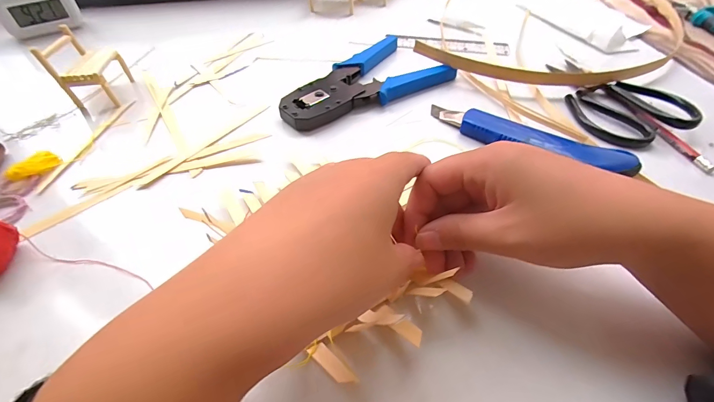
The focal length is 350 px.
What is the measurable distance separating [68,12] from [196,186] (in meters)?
0.38

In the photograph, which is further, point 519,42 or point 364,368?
point 519,42

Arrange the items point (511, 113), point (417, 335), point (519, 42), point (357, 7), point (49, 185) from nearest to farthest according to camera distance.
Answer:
1. point (417, 335)
2. point (49, 185)
3. point (511, 113)
4. point (519, 42)
5. point (357, 7)

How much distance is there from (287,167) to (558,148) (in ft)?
0.74

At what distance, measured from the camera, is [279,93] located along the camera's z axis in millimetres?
373

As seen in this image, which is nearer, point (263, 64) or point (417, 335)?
point (417, 335)

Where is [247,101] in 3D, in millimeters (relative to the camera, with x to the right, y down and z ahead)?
(-114, -103, 369)

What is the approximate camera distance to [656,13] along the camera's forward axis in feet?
1.59

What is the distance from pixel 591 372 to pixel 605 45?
396 mm

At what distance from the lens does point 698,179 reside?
1.001 ft

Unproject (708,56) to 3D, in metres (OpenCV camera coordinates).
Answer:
(0.418, -0.172, 0.421)

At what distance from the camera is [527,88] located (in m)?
0.37

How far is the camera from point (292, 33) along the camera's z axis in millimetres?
484

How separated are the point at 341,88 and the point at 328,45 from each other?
0.13 metres

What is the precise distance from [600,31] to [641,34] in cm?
6.6

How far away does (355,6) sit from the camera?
53.1 centimetres

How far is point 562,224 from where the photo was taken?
171mm

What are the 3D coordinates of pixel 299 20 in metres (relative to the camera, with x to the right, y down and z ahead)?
(-0.084, -0.263, 0.518)

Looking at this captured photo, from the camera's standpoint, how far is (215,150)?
0.32 meters

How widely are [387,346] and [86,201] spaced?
0.828 feet

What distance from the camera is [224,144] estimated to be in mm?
328

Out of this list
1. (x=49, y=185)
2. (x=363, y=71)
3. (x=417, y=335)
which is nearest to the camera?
(x=417, y=335)
